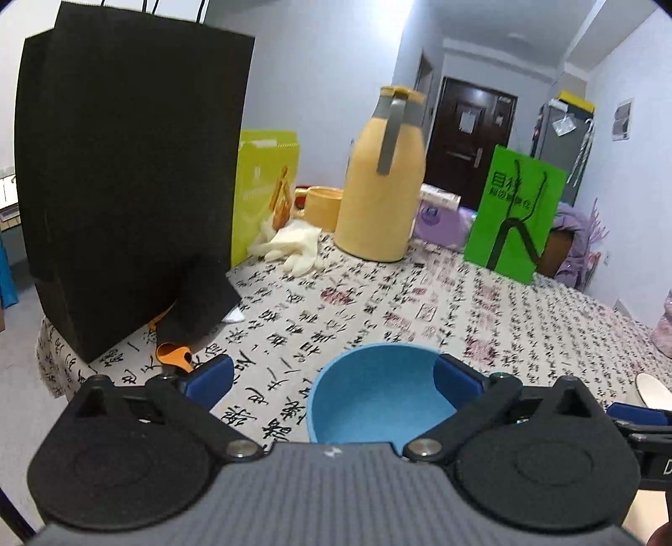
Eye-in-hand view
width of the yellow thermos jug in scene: 13.5 cm.
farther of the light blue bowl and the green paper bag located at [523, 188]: The green paper bag.
